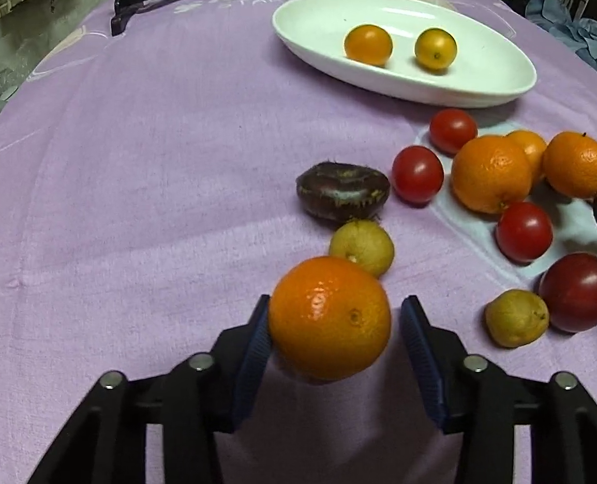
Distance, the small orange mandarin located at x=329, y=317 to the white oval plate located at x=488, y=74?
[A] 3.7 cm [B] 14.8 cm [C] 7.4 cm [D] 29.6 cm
[D]
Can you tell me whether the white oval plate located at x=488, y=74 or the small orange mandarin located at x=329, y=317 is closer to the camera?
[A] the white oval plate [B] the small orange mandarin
[B]
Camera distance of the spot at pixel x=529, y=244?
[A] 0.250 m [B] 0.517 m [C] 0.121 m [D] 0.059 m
[C]
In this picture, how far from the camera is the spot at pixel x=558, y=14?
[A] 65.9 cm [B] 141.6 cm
[A]
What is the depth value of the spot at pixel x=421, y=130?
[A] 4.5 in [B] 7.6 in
[B]
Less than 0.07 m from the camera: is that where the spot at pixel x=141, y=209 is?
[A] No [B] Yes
[A]
